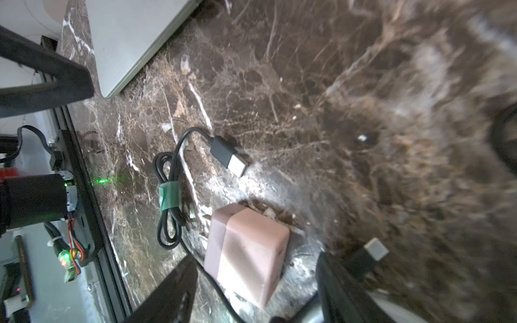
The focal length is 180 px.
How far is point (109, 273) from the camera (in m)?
0.242
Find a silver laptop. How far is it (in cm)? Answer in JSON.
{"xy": [131, 26], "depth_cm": 17.6}
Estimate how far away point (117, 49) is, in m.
0.190
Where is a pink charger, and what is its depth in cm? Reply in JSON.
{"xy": [246, 247], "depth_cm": 10.1}
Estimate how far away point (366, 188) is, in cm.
9.5
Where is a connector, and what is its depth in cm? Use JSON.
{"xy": [223, 151], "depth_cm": 13.1}
